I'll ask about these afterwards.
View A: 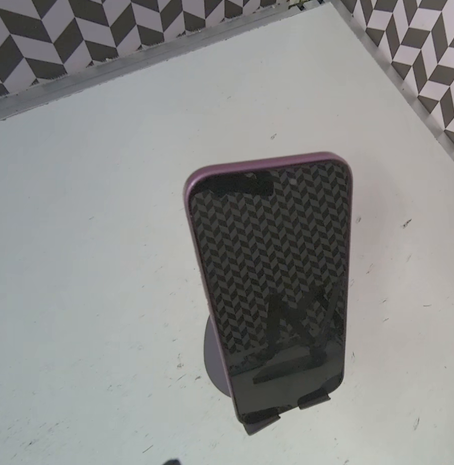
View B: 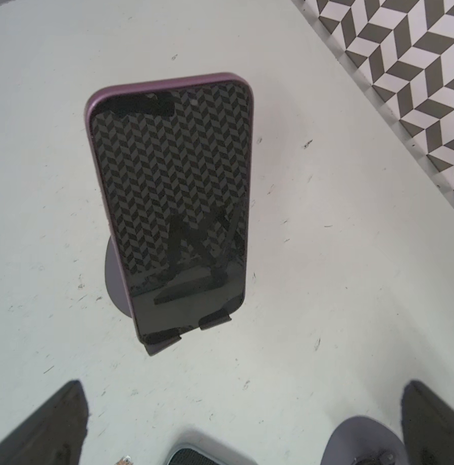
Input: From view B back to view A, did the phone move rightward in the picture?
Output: Yes.
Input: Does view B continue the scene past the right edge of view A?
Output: Yes.
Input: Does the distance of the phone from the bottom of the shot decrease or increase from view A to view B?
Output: Increase.
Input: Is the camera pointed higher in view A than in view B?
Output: Yes.
